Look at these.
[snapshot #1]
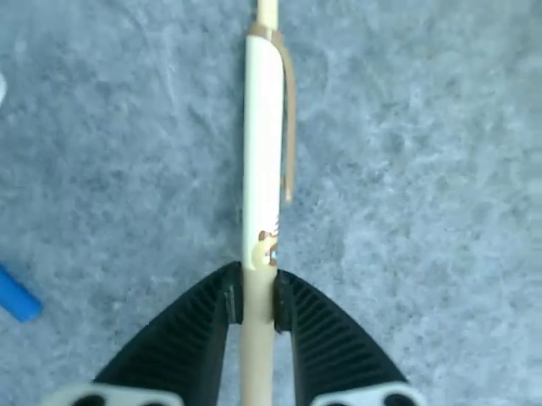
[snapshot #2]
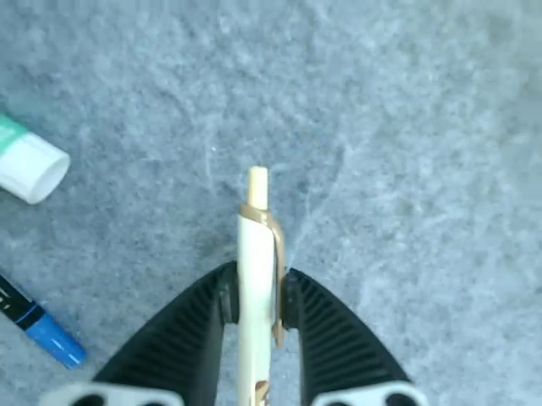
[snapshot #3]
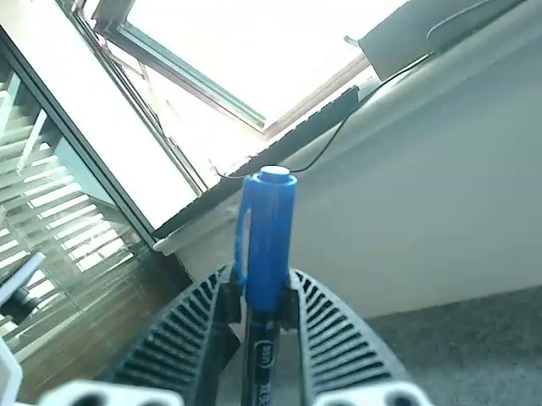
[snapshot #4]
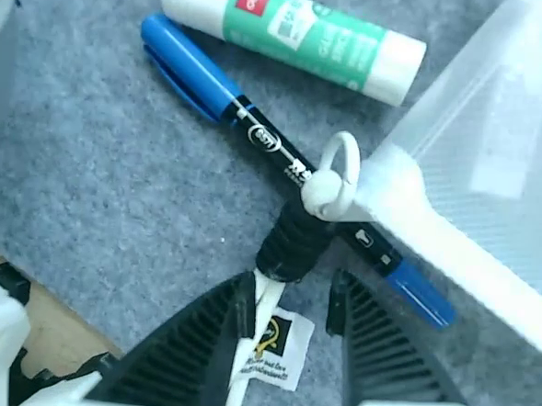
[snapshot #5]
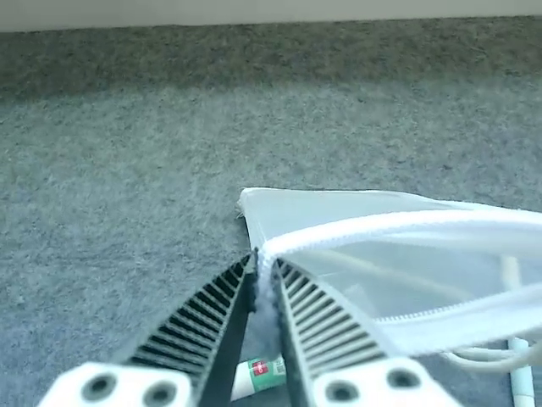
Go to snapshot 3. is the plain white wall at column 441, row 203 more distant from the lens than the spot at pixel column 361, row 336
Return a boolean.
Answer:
true
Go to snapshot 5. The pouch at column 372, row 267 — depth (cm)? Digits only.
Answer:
28.1
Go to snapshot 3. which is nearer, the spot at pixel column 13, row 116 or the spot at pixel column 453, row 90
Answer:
spot at pixel column 453, row 90
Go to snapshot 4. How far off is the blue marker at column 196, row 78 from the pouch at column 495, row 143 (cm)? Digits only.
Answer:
9.9
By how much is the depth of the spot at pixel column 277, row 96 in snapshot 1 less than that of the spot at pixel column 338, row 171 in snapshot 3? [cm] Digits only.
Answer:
35.3
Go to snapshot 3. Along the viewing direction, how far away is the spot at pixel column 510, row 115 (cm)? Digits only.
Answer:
35.5
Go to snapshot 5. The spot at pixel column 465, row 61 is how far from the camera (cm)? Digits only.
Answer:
40.6
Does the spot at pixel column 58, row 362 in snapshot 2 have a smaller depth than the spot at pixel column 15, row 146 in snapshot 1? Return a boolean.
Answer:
false
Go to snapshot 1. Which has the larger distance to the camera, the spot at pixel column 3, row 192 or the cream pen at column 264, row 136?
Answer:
spot at pixel column 3, row 192
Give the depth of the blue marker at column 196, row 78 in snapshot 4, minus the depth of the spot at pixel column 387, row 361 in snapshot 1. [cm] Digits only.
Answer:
5.6
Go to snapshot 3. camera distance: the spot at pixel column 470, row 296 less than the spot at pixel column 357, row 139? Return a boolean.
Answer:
false
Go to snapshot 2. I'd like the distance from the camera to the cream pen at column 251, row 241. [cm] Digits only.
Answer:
11.3
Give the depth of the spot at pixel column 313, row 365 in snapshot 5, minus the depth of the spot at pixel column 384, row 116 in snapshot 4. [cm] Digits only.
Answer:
-5.6
